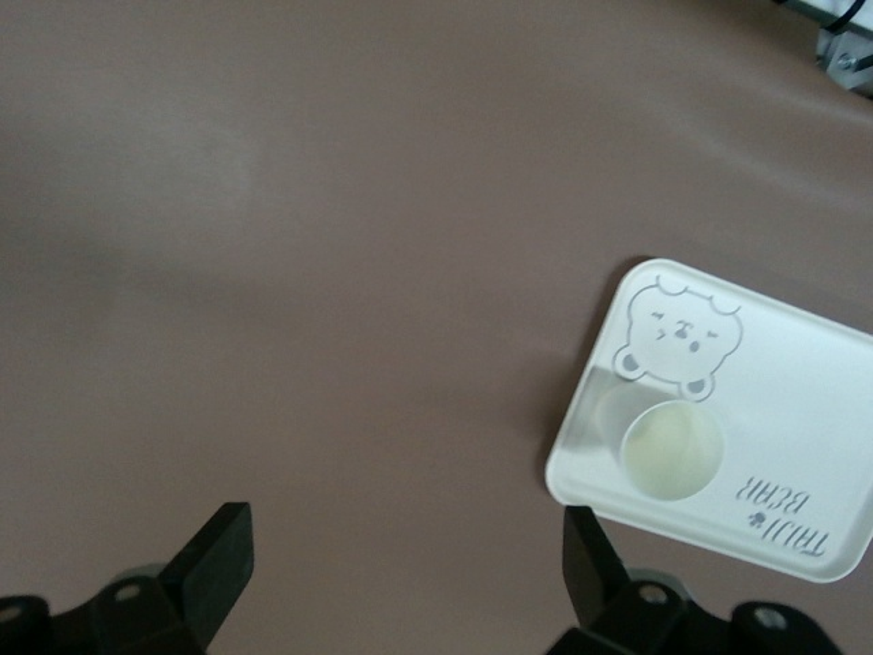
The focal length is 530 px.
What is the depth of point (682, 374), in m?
0.444
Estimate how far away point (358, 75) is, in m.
0.393
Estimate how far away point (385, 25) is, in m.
0.387
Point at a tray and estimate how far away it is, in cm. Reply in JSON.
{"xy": [778, 371], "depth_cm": 44.8}
